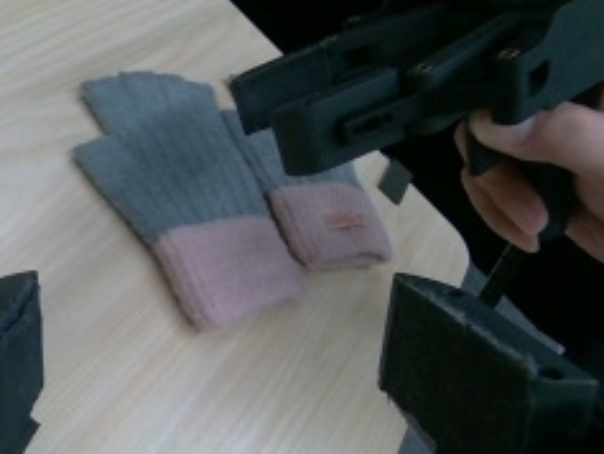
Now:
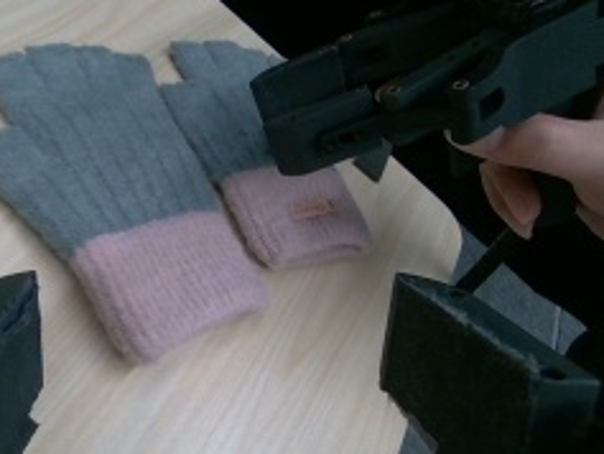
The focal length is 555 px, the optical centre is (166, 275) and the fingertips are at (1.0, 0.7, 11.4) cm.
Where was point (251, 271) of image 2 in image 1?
[293, 267]
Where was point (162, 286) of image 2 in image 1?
[225, 270]
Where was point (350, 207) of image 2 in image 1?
[375, 222]
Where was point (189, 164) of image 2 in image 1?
[245, 176]
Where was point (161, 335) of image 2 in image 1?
[226, 308]
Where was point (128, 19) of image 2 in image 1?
[195, 53]
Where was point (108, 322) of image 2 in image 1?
[183, 295]
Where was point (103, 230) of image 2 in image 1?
[180, 223]
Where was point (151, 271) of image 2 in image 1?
[217, 258]
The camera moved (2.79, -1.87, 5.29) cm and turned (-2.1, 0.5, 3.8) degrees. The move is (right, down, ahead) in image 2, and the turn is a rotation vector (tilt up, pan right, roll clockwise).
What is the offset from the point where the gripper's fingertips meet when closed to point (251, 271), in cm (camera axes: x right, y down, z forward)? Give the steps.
In image 1: (293, 267)
Lens distortion: small
With the camera's turn undone = (293, 267) rotated by (2.1, -0.5, -3.8) degrees = (287, 238)
Parallax in x = 287 - 251 = 36 px
Pixels from centre = 287 - 166 = 121 px
Depth = (focal length · move right - pixels from centre · move ahead) / parallax = (555 · 2.79 - 121 · 5.29) / 36 = (1548.45 - 640.09) / 36 = 908.36 / 36 = 25.2 cm
Right of the camera = (x - centre x) · depth / focal length = (251 - 166) · 25.2 / 555 = 3.9 cm
Down from the camera = (y - centre y) · depth / focal length = (271 - 275) · 25.2 / 555 = -0.2 cm
From the fingertips = (right, down, depth) - fingertips = (3.9, -0.2, 25.2) - (1.0, 0.7, 11.4) = (2.9, -0.9, 13.8) cm
If I closed now, would that point be between the fingertips? no
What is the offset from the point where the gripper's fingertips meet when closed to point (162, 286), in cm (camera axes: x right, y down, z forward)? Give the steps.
In image 1: (225, 270)
Lens distortion: small
With the camera's turn undone = (225, 270) rotated by (2.1, -0.5, -3.8) degrees = (219, 246)
Parallax in x = 219 - 162 = 57 px
Pixels from centre = 219 - 166 = 53 px
Depth = (focal length · move right - pixels from centre · move ahead) / parallax = (555 · 2.79 - 53 · 5.29) / 57 = (1548.45 - 280.37) / 57 = 1268.08 / 57 = 22.2 cm
Right of the camera = (x - centre x) · depth / focal length = (162 - 166) · 22.2 / 555 = -0.2 cm
Down from the camera = (y - centre y) · depth / focal length = (286 - 275) · 22.2 / 555 = 0.4 cm
From the fingertips = (right, down, depth) - fingertips = (-0.2, 0.4, 22.2) - (1.0, 0.7, 11.4) = (-1.2, -0.3, 10.8) cm
If I closed now, would that point be between the fingertips? no
